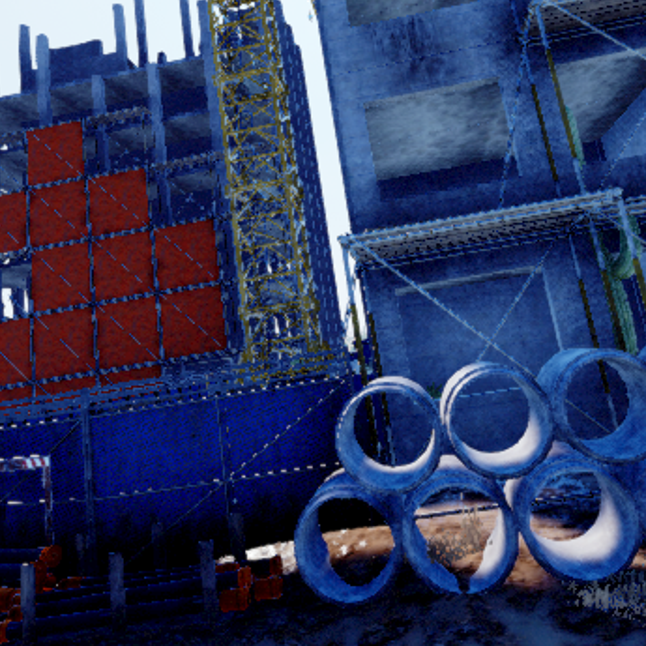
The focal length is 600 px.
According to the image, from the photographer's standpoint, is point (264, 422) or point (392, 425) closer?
point (264, 422)

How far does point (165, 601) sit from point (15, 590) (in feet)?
7.76

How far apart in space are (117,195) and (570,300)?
3172cm

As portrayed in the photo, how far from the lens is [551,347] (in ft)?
62.5

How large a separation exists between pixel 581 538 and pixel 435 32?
382 inches

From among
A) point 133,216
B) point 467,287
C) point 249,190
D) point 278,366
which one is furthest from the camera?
point 278,366

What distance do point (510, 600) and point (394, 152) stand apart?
43.1ft

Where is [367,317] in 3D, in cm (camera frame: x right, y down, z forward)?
(91, -20, 1214)

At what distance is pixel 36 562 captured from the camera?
8744 mm

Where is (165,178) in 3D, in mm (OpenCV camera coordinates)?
(-9677, -9026, 36198)

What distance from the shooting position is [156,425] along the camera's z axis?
9.19 metres

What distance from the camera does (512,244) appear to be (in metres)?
11.3

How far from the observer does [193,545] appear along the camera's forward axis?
9.05 meters

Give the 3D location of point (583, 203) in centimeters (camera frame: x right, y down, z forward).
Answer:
(372, -174, 827)

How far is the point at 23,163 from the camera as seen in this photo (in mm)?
42989

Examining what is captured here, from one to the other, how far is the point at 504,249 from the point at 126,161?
38.0 m

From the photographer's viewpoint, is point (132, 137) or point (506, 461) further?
point (132, 137)

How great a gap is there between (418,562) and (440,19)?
10349mm

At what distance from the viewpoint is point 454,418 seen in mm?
11687

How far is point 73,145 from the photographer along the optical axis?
37.3 m

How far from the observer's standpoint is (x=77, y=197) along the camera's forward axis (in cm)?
3718

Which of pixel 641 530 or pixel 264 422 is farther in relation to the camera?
pixel 264 422

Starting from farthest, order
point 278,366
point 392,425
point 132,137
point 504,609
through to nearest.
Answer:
point 278,366
point 132,137
point 392,425
point 504,609
